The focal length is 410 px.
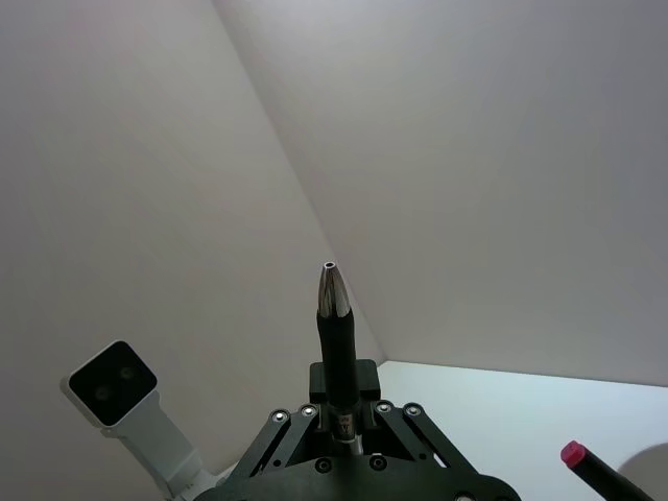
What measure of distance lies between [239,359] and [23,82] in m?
0.547

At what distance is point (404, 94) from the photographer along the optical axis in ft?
1.823

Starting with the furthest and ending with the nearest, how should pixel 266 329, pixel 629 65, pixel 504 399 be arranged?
pixel 266 329 → pixel 504 399 → pixel 629 65

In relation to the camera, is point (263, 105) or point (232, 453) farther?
point (263, 105)

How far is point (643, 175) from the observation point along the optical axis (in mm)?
377

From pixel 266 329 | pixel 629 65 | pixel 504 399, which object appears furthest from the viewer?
pixel 266 329

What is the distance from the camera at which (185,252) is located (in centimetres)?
71.1

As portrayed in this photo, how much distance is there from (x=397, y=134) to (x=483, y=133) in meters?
0.143

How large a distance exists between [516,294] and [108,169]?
63.8cm

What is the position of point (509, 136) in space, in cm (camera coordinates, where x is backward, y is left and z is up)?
(-46.3, -20.2, 13.0)

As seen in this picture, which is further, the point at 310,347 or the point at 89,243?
the point at 310,347

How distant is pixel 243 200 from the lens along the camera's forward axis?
78.6 centimetres

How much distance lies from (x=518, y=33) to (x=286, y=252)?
0.554 meters

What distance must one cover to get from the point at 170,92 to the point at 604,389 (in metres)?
0.795

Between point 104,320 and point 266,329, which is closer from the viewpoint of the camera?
point 104,320

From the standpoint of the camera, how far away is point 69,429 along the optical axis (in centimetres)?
58.4

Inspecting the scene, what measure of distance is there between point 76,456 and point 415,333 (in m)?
0.586

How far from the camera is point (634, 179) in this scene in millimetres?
384

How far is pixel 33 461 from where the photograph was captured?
0.559m

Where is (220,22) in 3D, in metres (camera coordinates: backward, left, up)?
(-0.780, 0.211, 0.437)

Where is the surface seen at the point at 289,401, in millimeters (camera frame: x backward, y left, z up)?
(-810, 82, -297)

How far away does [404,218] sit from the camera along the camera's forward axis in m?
0.669

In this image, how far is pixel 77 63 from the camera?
2.061 ft
